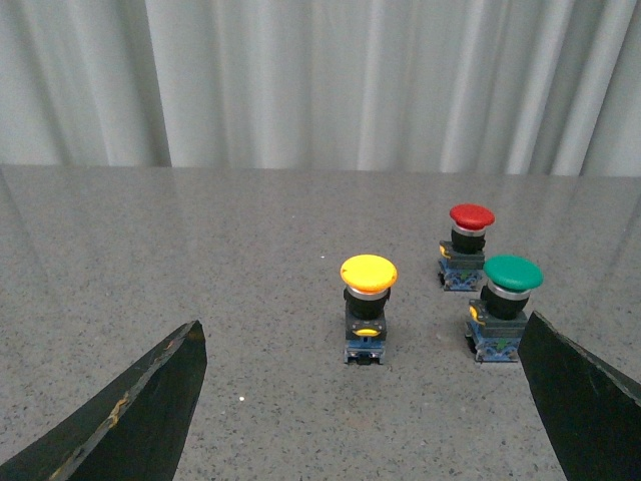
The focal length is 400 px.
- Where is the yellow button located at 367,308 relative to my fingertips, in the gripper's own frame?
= Right by 0.022 m, down by 0.105 m and forward by 0.135 m
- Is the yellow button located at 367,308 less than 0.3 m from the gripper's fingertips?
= Yep
